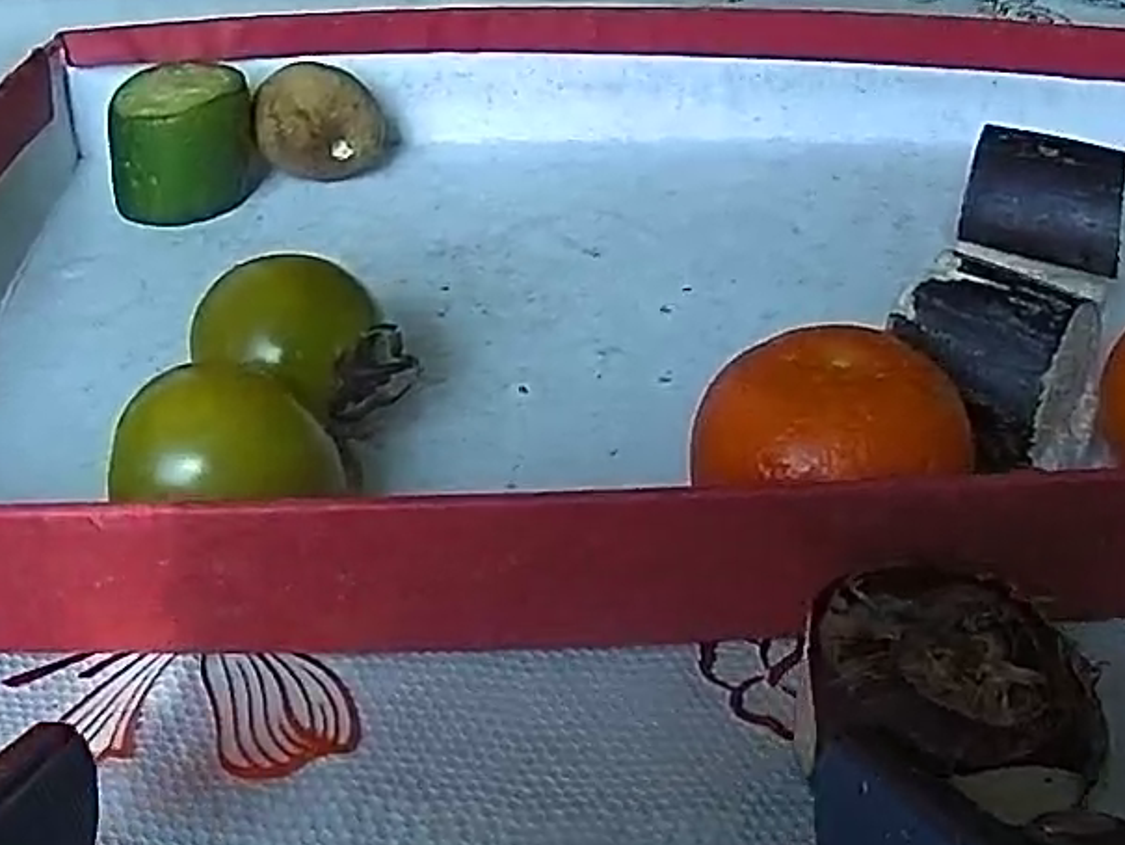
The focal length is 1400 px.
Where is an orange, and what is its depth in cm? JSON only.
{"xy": [830, 402], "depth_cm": 19.4}
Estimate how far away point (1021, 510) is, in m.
0.181
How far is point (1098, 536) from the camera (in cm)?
18.6
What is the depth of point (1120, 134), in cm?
33.6
